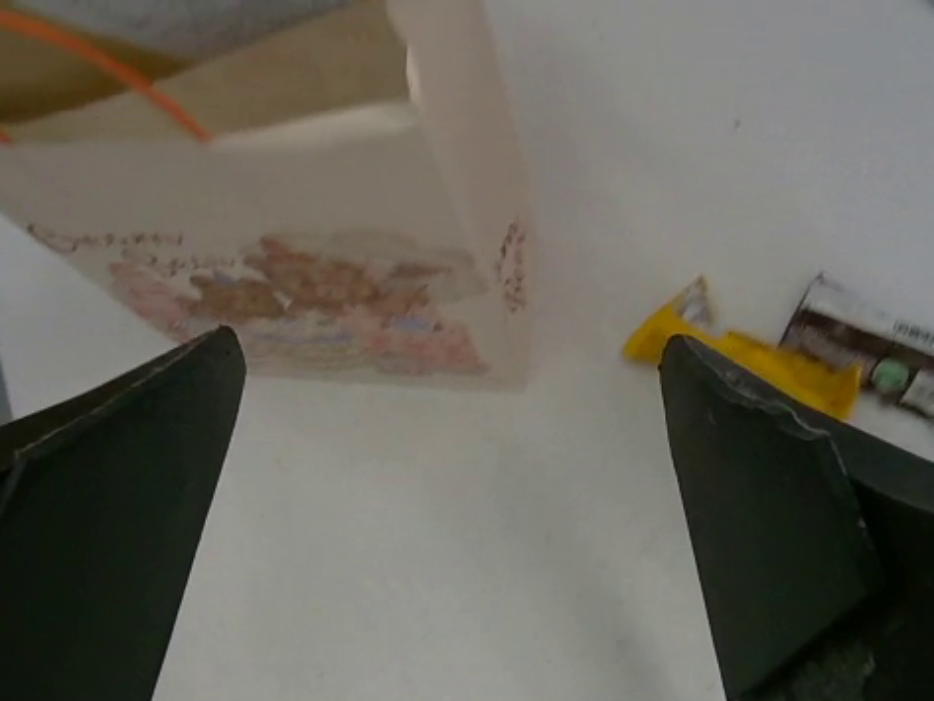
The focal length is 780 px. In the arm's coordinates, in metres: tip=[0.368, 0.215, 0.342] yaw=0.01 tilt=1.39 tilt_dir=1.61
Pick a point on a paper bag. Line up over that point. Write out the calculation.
Paper bag: at (344, 224)
Where the gripper would land: (544, 571)
Gap right in the picture ~ -0.066 m
Gap up in the picture ~ 0.105 m
Picture right, in the arm's axes = (cos(yaw), sin(yaw)) = (cos(0.01), sin(0.01)) = (1.000, 0.010)
Picture up, in the arm's axes = (-sin(yaw), cos(yaw)) = (-0.010, 1.000)
Move = gap right * picture right + gap up * picture up = -0.066 * (1.000, 0.010) + 0.105 * (-0.010, 1.000) = (-0.067, 0.104) m
Target = tip + move = (0.368, 0.215) + (-0.067, 0.104) = (0.301, 0.319) m
Length of the move = sqrt((-0.067)**2 + 0.104**2) = 0.124 m
Lined up before moving (within 0.02 m)? 0.124 >= 0.02, so no
